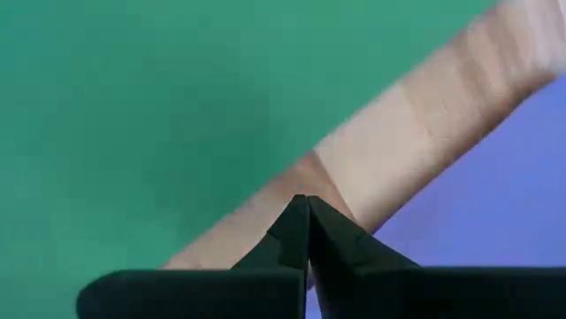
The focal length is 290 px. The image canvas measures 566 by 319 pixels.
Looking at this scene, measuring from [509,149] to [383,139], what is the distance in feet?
0.20

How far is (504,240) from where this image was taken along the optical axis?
0.13 meters

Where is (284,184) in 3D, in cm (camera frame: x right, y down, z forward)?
(0.1, 0.9, 11.2)

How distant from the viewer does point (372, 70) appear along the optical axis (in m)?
0.11

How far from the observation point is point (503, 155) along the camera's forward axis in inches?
5.04

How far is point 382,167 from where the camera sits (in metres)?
0.12

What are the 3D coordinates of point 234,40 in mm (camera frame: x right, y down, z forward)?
(-16, -42, 100)

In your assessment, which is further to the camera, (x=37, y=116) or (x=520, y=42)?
(x=520, y=42)

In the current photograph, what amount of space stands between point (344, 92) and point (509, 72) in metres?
0.08

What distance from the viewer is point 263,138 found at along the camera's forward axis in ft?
0.35

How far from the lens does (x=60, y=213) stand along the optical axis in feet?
0.32

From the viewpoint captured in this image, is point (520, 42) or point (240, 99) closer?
point (240, 99)

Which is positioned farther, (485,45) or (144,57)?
(485,45)

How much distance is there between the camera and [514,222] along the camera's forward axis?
134 mm

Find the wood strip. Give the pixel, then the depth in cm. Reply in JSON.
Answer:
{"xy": [416, 133], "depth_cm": 12.1}

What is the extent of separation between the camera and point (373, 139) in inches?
4.63

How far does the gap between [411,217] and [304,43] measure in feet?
0.28

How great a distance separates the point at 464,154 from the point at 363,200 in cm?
5.1
